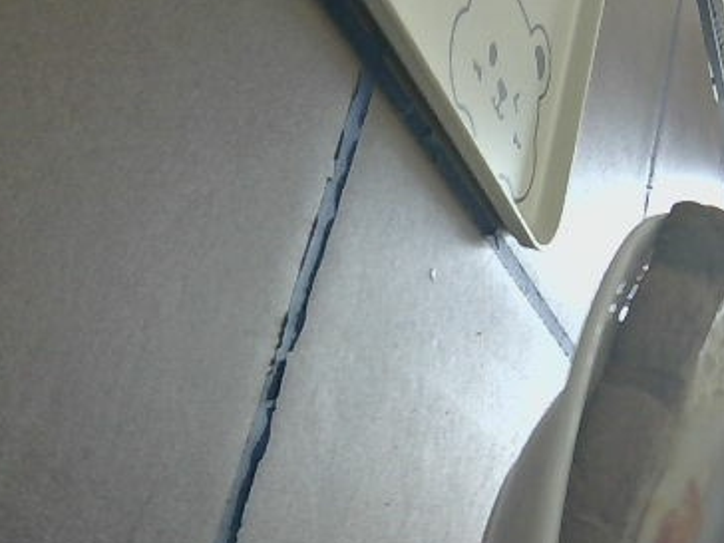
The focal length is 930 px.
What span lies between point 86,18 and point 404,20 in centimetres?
11.7

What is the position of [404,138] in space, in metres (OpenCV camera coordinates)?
(0.015, -0.047, 0.326)

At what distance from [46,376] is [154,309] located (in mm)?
33

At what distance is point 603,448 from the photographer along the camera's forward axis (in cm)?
14.6

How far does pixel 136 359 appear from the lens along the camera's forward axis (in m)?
0.22

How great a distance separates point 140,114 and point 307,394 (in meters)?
0.10

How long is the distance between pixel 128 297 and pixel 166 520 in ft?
0.19

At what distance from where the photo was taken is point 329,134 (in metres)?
0.28

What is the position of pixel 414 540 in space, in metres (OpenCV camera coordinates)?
(0.020, 0.103, 0.351)

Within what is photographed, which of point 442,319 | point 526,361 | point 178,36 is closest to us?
point 178,36

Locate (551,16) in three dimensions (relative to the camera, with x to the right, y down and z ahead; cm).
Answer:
(9.4, -12.7, 45.6)

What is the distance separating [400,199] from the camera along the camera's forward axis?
325 millimetres

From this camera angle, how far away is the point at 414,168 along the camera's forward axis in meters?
0.34

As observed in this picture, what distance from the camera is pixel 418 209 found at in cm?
33.8

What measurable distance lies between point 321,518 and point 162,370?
92mm

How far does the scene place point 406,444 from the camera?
340 mm

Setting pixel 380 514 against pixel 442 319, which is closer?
pixel 380 514

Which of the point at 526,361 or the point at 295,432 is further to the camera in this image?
the point at 526,361

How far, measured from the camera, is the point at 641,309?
0.16 m

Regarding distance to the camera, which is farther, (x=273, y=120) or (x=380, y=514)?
(x=380, y=514)

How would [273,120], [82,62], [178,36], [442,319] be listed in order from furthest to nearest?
[442,319] > [273,120] > [178,36] > [82,62]

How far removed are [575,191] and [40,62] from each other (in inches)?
14.52

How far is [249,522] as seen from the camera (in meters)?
0.26
